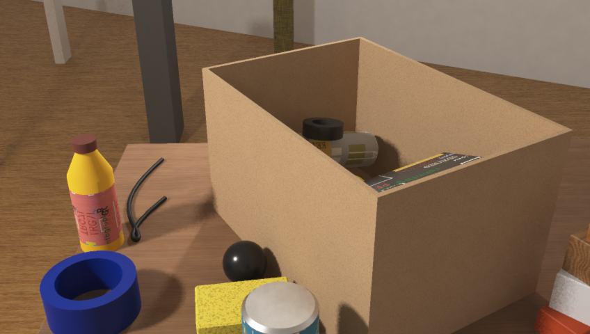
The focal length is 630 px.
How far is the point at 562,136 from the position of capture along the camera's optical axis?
26.29 inches

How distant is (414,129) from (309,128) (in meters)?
0.152

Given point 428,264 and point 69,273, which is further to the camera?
point 69,273

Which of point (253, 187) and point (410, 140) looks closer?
point (253, 187)

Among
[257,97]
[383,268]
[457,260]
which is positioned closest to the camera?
[383,268]

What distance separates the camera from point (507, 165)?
63.8 cm

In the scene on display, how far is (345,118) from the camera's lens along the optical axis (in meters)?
1.004

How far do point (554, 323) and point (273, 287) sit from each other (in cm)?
31.8

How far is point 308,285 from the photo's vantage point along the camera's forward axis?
0.727 metres

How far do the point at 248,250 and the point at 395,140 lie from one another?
0.303 metres

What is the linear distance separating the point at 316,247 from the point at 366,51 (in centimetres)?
37.8

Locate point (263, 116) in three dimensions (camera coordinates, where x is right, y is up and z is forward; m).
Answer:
(-0.036, 0.057, 0.716)

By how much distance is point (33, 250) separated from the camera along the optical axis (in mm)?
2019

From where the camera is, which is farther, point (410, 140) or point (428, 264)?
point (410, 140)

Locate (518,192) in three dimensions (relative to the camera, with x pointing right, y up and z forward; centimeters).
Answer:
(23.6, -2.7, 66.9)

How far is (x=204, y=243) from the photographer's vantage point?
34.23 inches

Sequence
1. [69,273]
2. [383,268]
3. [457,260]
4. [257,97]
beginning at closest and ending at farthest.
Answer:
[383,268] → [457,260] → [69,273] → [257,97]

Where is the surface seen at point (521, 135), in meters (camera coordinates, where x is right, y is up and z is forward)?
(0.260, 0.036, 0.729)

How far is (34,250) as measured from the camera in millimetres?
2019

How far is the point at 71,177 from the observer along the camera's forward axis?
2.624 ft

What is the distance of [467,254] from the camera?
66.8 cm

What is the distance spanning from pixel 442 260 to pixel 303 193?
16.0 cm

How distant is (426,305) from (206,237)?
0.342 meters
